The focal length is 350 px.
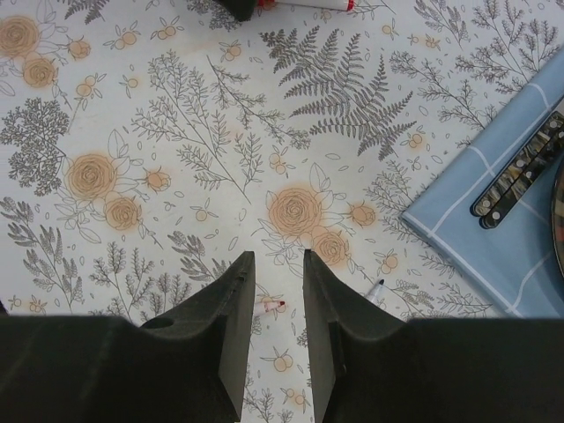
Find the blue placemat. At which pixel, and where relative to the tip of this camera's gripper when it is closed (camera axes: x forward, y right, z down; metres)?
(490, 256), offset (0.127, 0.169, 0.014)

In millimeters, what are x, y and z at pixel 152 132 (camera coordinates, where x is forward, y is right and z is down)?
(292, -110, -70)

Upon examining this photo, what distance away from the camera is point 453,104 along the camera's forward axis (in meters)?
0.304

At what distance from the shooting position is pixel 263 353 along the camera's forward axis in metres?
0.269

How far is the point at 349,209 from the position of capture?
0.288 m

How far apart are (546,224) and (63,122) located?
41.4 cm

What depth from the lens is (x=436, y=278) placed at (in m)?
0.282

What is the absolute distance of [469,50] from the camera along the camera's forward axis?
31.2 cm

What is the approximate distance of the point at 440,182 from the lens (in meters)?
0.287

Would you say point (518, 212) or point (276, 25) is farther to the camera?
point (276, 25)

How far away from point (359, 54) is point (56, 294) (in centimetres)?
32.4

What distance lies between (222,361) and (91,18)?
1.147 ft

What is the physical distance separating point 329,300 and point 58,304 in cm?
26.4

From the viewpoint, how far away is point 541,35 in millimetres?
316

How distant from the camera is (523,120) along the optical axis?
296 millimetres

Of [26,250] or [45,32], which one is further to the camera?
[45,32]

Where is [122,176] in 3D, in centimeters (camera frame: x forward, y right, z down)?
(28.6, -13.3, -3.2)
